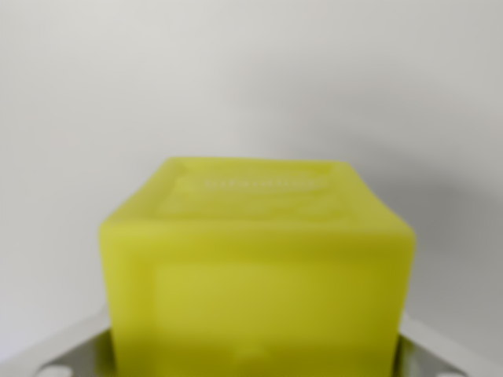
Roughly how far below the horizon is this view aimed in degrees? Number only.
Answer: 74
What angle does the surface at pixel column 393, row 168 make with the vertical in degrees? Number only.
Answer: 90
